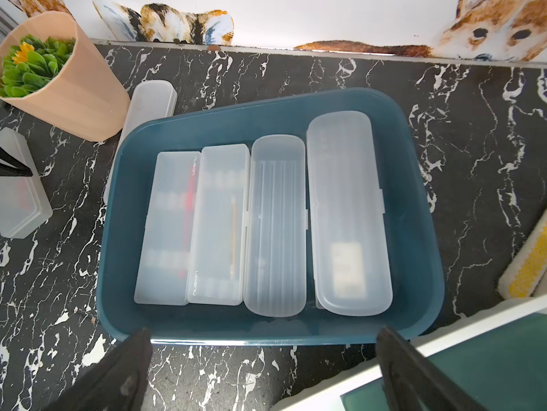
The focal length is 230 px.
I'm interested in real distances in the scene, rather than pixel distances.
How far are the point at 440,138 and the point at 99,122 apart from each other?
493mm

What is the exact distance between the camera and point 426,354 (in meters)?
0.19

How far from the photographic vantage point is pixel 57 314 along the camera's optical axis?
316mm

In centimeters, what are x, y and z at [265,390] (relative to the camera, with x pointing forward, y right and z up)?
(26.2, -1.0, -19.9)

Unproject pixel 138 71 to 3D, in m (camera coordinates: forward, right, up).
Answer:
(0.421, -0.253, 0.232)

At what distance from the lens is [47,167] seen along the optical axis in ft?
1.28

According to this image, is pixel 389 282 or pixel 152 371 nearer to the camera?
pixel 389 282

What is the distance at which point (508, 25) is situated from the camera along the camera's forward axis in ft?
1.06

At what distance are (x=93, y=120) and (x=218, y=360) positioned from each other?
0.36 meters

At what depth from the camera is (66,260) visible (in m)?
0.34

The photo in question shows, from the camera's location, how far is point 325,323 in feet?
0.77

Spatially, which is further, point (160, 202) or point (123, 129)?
point (123, 129)

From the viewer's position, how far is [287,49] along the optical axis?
407 millimetres

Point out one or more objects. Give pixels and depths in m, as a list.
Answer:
- dark blue storage box (418,213): 0.227 m

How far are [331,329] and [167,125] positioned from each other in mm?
294

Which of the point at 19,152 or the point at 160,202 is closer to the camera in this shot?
the point at 160,202

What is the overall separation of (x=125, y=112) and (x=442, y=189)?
0.48 m

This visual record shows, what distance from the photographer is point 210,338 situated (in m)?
0.22
